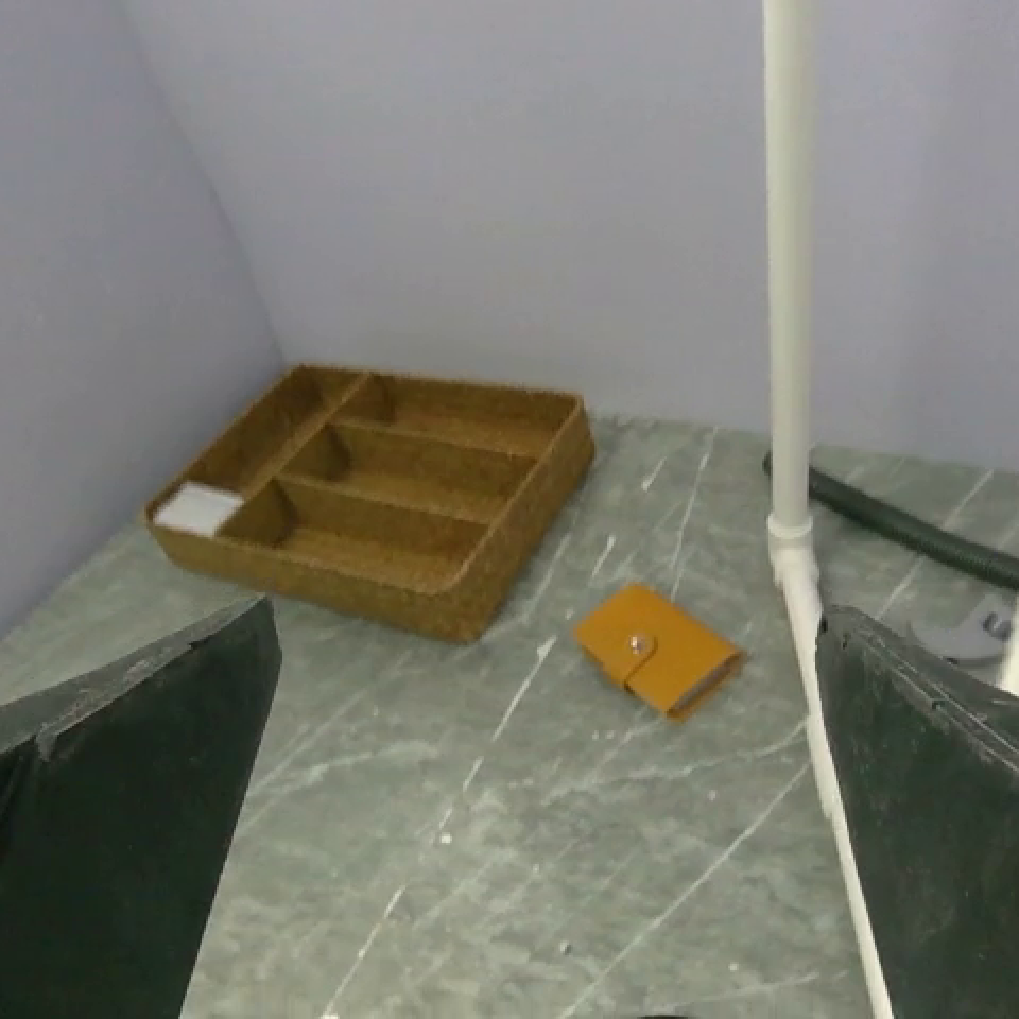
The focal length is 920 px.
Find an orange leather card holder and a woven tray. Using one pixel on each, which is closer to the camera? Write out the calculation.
Orange leather card holder: at (663, 657), depth ≈ 66.0 cm
Woven tray: at (332, 476), depth ≈ 90.5 cm
Depths: 66.0 < 90.5
Closer to the camera: orange leather card holder
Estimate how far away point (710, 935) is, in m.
0.532
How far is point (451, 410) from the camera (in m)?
0.933
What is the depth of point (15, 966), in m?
0.081
